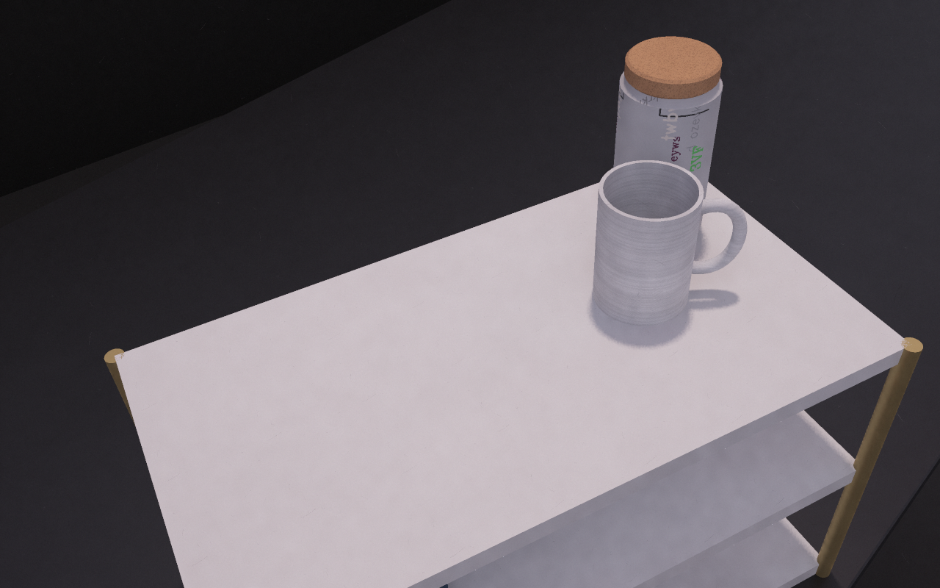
Does the mug @ (653,249) lie farther from the camera than the spot at (325,24)? Answer yes or no.
No.
The spot at (645,51) or the spot at (561,191): which one is nearer the camera?
The spot at (645,51), by the look of it.
depth from camera for the spot at (825,569)
About 0.822 m from the camera.
In the actual world, the mug @ (653,249) is how far from the spot at (645,51)?
approx 0.150 m
Say which is more distant from the camera: the spot at (158,78) or the spot at (524,20).
Probably the spot at (158,78).
What is the distance between the camera and the spot at (776,335)?
I'd say 0.648 m.
